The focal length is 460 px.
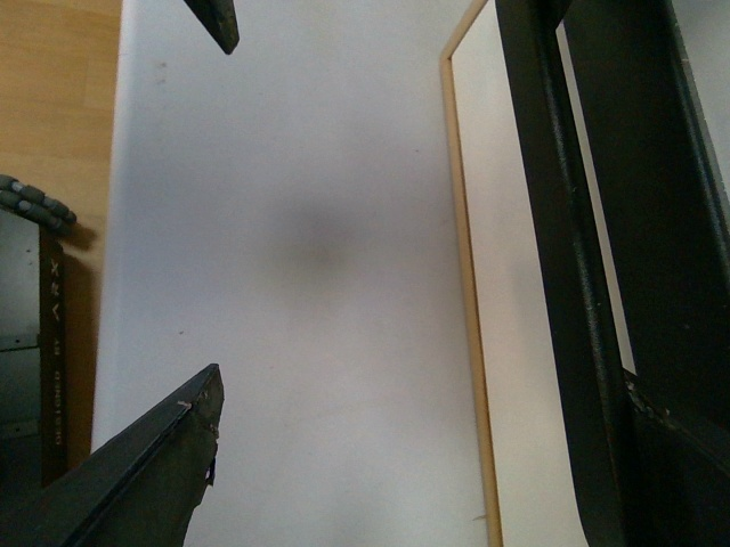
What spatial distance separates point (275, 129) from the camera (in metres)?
0.258

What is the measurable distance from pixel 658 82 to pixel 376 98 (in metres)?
0.202

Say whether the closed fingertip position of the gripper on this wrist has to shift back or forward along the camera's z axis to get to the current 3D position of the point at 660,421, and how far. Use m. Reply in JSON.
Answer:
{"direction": "back", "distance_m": 0.021}

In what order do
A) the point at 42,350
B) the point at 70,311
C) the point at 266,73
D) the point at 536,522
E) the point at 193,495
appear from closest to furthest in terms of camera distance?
the point at 193,495 → the point at 536,522 → the point at 266,73 → the point at 42,350 → the point at 70,311

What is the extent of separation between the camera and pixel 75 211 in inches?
35.80

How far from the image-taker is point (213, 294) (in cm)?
22.9

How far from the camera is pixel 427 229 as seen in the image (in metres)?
0.269

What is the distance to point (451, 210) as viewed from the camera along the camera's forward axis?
27.6 cm

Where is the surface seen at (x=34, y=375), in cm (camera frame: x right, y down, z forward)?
(-51.3, 15.0, 69.8)

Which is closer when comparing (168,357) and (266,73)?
(168,357)

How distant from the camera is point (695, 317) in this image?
0.091m

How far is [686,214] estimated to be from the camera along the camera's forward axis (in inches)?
3.67

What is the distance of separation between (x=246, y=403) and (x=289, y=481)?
43 mm

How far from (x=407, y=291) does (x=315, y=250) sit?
0.057 metres

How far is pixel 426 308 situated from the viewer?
25.8cm

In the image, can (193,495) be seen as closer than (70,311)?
Yes

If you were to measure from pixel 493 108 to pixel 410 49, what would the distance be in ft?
0.275

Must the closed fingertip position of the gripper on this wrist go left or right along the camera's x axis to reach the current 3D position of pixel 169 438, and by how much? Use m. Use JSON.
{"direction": "left", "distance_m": 0.042}

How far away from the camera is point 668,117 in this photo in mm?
96

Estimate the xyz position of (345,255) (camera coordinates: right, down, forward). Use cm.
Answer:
(-1.1, -1.3, 25.2)

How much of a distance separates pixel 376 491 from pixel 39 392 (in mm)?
693

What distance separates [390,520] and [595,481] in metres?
0.165

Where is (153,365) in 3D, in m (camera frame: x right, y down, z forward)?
(-0.101, 0.041, 0.215)

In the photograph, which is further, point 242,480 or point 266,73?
point 266,73

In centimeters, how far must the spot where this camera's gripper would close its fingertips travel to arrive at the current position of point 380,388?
14.6

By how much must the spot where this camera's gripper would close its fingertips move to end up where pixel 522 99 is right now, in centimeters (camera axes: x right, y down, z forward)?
(3.0, -6.6, 0.8)

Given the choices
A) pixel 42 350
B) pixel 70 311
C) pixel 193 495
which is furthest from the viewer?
pixel 70 311
